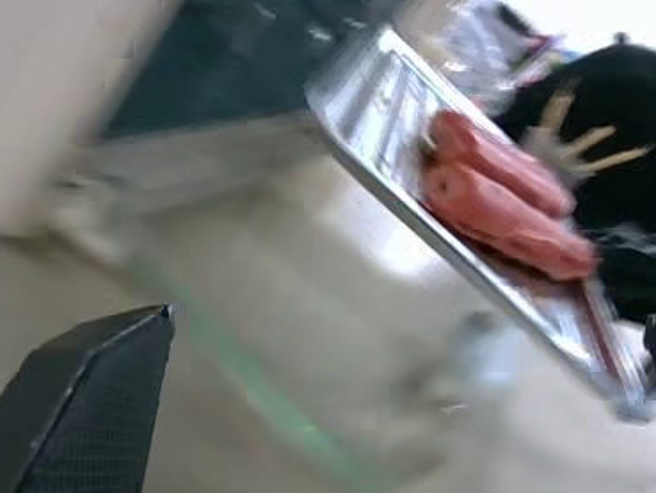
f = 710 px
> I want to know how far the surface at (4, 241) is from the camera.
Roughly 21.0 centimetres from the viewpoint.
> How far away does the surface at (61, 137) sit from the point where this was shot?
It's about 19.2 centimetres away.
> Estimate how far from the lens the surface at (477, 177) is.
Close to 27.6 centimetres.
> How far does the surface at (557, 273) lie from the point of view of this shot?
About 28.9 centimetres.
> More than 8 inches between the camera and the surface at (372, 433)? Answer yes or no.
Yes.
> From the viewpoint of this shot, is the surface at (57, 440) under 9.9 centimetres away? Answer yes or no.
Yes.
